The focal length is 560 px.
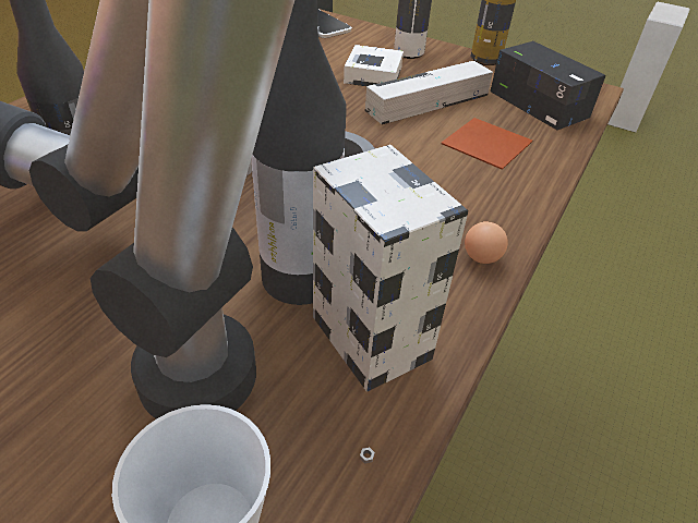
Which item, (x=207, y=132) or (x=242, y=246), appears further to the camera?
(x=242, y=246)

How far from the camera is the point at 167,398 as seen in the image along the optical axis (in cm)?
41.0

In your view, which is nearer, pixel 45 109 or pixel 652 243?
pixel 45 109

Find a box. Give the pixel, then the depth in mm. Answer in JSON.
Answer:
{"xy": [382, 260], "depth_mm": 360}

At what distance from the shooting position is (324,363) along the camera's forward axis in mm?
482

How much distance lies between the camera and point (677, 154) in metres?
2.159

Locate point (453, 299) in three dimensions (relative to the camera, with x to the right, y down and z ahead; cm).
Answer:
(10.1, 3.6, 54.4)

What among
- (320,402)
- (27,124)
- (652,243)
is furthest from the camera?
(652,243)

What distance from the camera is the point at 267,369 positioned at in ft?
1.556

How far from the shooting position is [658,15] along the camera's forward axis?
2.039 meters

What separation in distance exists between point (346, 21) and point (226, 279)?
2.731ft

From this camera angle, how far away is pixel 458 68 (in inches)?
33.03

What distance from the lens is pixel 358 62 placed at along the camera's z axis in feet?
2.822

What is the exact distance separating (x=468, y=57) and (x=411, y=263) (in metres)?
0.703

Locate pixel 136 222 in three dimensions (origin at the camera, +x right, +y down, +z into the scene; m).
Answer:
(-0.123, -0.022, 0.325)

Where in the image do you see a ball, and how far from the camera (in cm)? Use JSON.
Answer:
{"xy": [485, 242], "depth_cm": 55.4}

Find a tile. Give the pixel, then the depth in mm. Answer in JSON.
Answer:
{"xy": [488, 143], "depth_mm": 755}

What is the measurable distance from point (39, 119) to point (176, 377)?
29.2cm

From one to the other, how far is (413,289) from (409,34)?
2.132 feet

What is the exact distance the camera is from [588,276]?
5.365 feet
